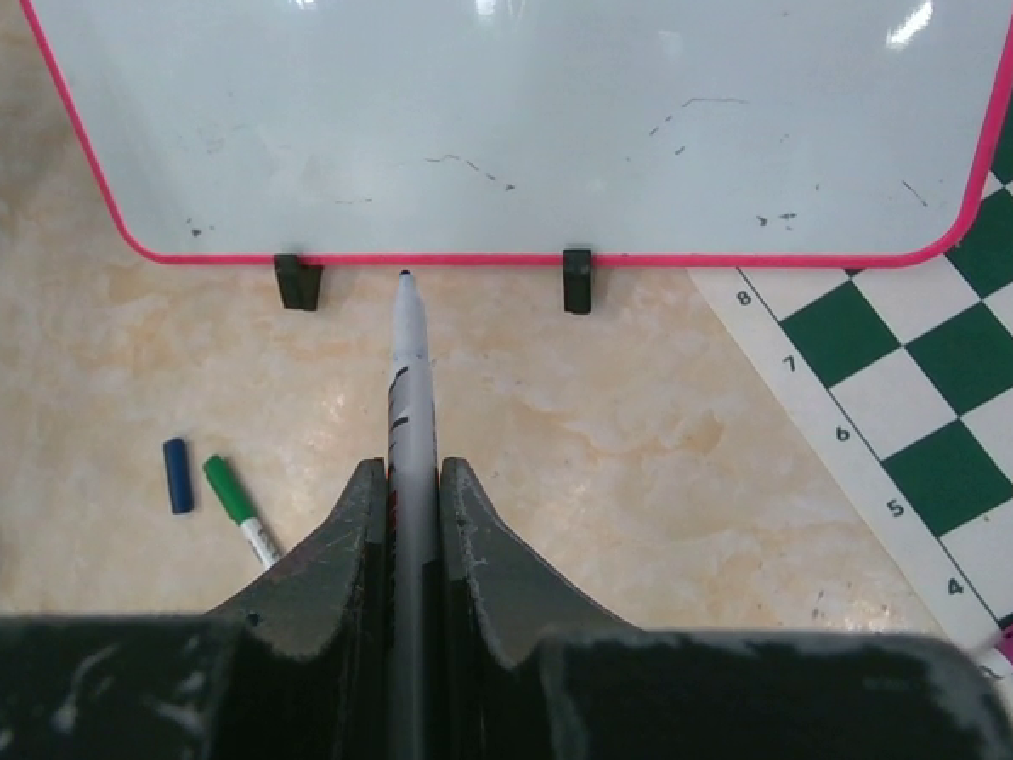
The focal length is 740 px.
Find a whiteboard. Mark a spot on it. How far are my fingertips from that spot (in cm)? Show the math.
Where the fingertips would meet: pixel (421, 474), depth ~ 14.9 cm
Whiteboard: pixel (342, 111), depth ~ 33.8 cm
Ahead = object depth - fingertip depth = 33.8 - 14.9 = 18.9 cm
Right of the fingertips ~ -4.1 cm
Down from the fingertips ~ -14.1 cm
Straight-line distance = sqrt(ahead**2 + right**2 + down**2) = sqrt(18.9**2 + (-4.1)**2 + (-14.1)**2) = 23.9 cm
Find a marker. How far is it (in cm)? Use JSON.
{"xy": [226, 487], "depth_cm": 39.9}
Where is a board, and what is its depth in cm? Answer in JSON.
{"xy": [967, 400], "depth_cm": 31.0}
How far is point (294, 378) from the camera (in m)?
0.410
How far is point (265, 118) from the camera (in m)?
0.352
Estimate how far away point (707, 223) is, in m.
0.318
